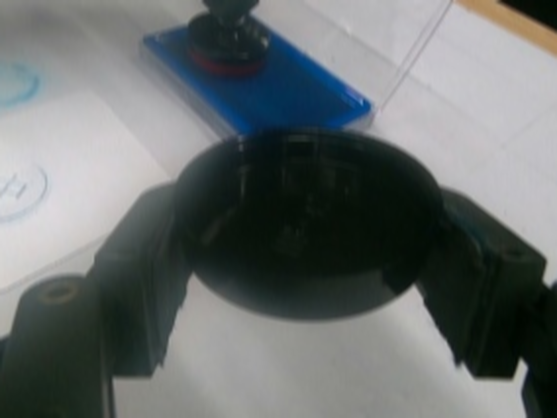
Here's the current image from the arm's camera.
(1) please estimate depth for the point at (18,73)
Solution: about 257 mm
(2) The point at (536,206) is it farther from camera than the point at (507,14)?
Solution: no
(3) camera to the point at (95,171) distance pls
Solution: about 219 mm
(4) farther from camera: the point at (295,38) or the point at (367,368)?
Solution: the point at (295,38)
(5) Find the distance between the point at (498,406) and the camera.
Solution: about 176 mm
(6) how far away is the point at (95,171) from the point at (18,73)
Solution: about 100 mm
